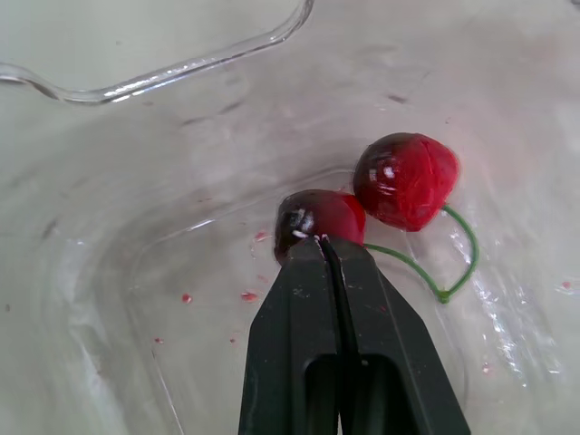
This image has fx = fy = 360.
Query: Work out how far the surface at (296, 117) is from the camera's viewpoint. Roughly is fine.
Result: 134 mm
Query: What's the z-distance of the surface at (457, 288) from the camera? Roughly is fine.
Result: 129 mm
Query: please estimate depth for the surface at (350, 296)
Roughly is fine.
Result: 67 mm
Query: What's the depth to the surface at (118, 296)? Roughly is fine.
Result: 124 mm
Query: The surface at (493, 370) is how far from the camera? Roughly is fine.
Result: 126 mm
Query: What distance separates the surface at (478, 385) from the camera? Roughly is fine.
Result: 126 mm
